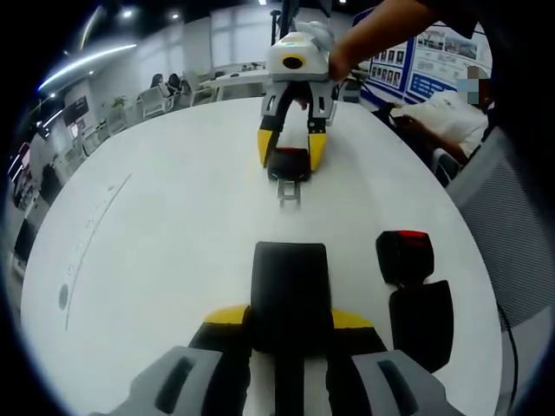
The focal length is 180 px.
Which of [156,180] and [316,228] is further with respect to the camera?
[156,180]

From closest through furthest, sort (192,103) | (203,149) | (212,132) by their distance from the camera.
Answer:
(203,149) < (212,132) < (192,103)

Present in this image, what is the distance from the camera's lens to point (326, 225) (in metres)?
0.178

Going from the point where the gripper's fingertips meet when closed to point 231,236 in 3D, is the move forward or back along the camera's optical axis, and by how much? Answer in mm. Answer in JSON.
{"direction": "forward", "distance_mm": 50}

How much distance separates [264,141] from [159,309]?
0.741 feet

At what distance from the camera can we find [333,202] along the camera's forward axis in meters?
0.200

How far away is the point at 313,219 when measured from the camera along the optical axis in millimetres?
182

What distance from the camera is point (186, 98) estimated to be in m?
2.816

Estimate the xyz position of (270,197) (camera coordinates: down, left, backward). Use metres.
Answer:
(-0.030, 0.016, -0.201)

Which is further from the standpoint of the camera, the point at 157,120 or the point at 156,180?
the point at 157,120

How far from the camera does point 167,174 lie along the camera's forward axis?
0.757 ft

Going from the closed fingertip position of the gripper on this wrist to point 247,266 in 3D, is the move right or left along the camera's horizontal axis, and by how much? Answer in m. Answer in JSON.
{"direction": "left", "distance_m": 0.035}

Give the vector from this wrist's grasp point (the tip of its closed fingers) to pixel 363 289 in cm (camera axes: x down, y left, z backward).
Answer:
(-0.4, -6.1, -2.1)

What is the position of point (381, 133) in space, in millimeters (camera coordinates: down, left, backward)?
(-220, -236, -366)

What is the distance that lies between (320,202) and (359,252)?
7.1 cm

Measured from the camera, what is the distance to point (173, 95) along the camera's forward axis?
274.7cm

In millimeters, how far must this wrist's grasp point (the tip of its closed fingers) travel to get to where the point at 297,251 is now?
41

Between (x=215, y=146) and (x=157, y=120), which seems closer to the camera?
(x=215, y=146)

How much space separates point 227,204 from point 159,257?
3.60 inches

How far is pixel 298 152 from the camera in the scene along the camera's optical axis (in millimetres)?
218

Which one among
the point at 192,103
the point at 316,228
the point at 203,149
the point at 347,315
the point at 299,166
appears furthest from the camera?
the point at 192,103

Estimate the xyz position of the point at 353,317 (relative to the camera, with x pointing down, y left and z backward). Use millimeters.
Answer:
(53, -38, -89)

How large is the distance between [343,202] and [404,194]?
0.344ft

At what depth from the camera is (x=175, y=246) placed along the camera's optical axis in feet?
0.508

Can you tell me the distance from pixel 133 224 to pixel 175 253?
89mm

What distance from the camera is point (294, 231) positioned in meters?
0.172

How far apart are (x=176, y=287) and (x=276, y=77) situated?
272 millimetres
